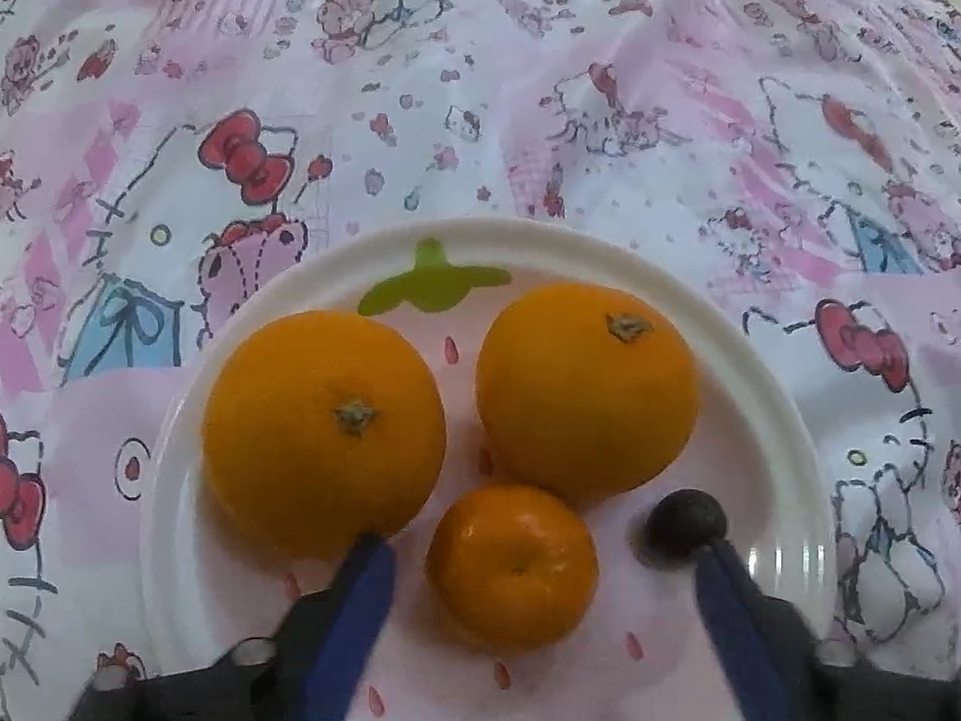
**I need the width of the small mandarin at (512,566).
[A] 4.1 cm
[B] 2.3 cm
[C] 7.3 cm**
[A]

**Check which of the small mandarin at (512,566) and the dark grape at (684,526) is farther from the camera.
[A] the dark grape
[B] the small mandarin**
[A]

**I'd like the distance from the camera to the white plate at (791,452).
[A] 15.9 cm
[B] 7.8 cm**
[A]

